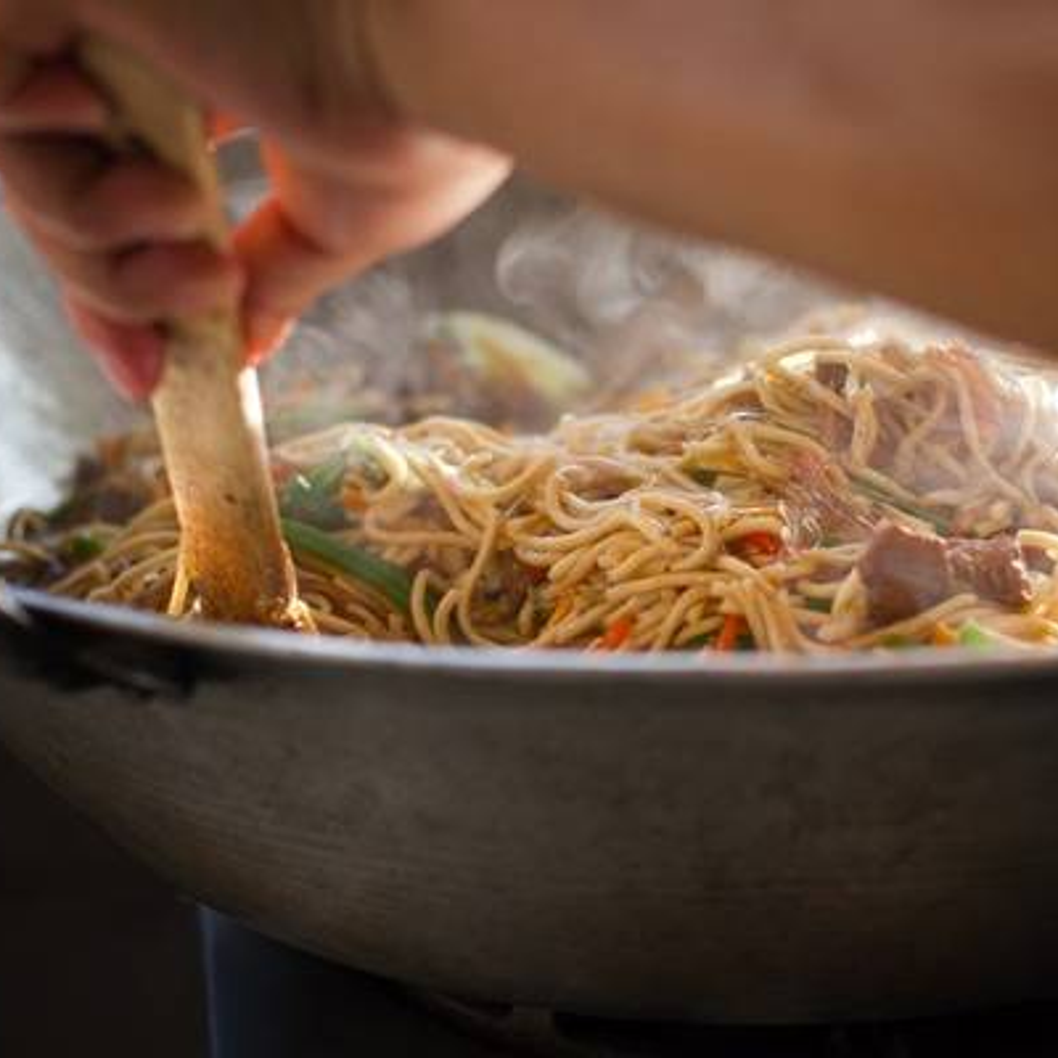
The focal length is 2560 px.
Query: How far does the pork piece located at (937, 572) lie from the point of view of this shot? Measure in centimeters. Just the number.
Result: 65.4
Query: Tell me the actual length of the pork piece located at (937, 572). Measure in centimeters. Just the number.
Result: 4.2
